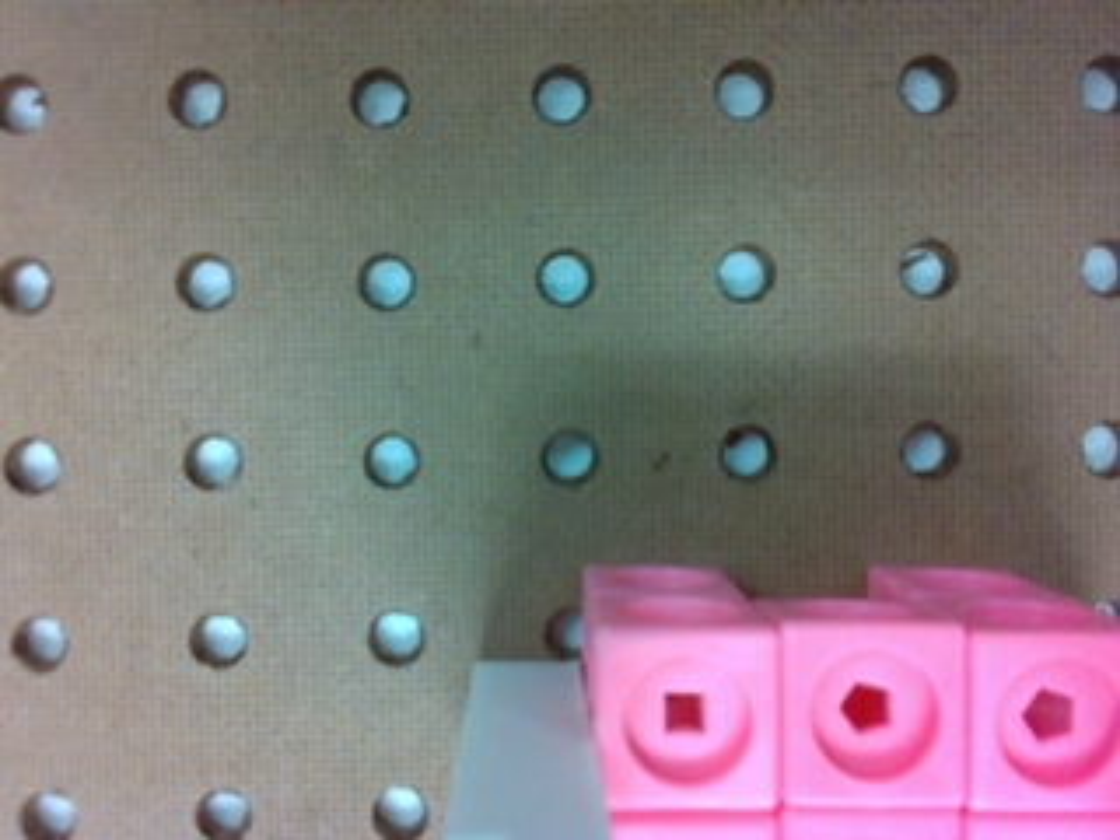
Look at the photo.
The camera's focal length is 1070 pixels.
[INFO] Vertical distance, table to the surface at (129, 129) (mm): 0
